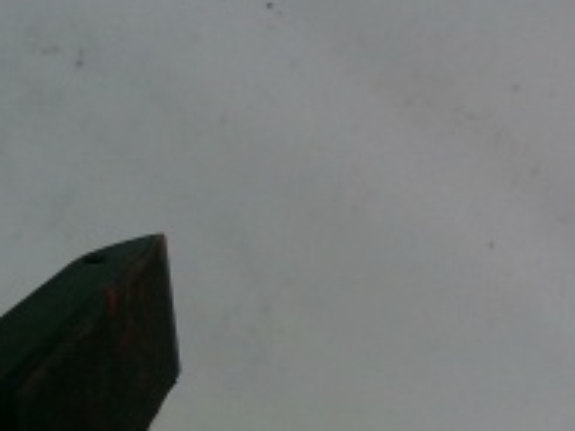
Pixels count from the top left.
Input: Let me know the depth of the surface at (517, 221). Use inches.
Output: 9.4 inches.
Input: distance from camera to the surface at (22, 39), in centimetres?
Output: 27.4 centimetres.
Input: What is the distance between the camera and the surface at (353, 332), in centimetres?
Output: 25.9 centimetres.
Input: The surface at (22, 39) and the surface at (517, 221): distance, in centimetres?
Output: 20.9 centimetres.
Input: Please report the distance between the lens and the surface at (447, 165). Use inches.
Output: 9.6 inches.
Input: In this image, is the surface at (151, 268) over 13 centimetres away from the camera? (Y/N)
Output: N.
